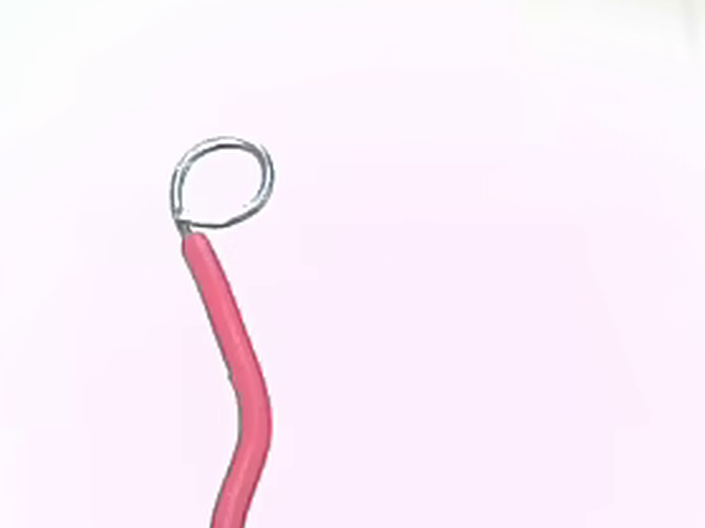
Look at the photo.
Q: If I'm looking through this camera, how far away is the spot at column 109, row 173? (in centimeters)
A: about 27.2 cm
Q: Checking: how far is the spot at column 499, row 183 from my camera right now? (in centimeters)
A: about 27.1 cm
Q: The spot at column 473, row 314: more than 20 cm from the lens or not?
A: yes
